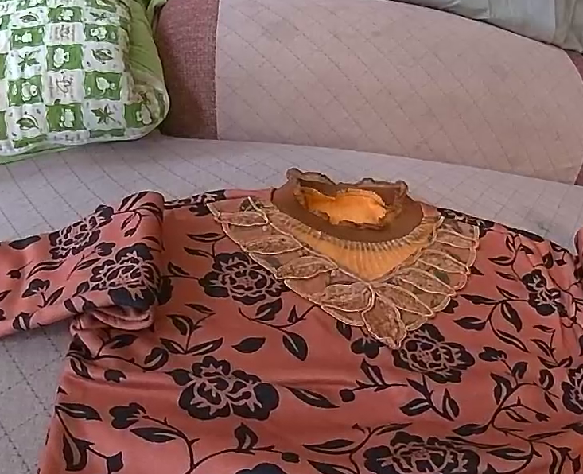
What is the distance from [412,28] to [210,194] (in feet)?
1.58

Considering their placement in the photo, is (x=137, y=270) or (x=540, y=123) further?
(x=540, y=123)

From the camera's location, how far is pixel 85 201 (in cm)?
54.3

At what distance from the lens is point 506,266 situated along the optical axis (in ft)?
1.72

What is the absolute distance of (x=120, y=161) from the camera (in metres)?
0.64

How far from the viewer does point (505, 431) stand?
12.73 inches

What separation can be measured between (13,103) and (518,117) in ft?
2.57

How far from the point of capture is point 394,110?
764 millimetres

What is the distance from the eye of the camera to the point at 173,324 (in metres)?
0.39

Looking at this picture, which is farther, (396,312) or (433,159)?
(433,159)

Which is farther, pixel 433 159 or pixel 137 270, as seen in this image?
pixel 433 159

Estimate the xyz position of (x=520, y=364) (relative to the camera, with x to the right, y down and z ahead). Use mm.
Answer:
(208, 103, 397)

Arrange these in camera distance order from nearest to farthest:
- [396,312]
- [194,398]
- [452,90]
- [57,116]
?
[194,398] < [396,312] < [57,116] < [452,90]

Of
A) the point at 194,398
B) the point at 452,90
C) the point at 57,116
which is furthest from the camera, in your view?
the point at 452,90

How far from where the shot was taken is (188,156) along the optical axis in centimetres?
66.0

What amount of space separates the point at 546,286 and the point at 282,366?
0.33 m

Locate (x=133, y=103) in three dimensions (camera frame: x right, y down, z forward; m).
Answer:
(-0.207, -0.188, 0.633)

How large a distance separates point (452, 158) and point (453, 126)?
53mm

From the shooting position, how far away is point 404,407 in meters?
0.34

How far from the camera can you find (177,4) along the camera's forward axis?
788mm

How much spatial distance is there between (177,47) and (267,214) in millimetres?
388

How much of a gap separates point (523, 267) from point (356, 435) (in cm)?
33.1

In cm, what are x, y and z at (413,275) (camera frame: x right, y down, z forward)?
(12.3, 3.6, 48.6)
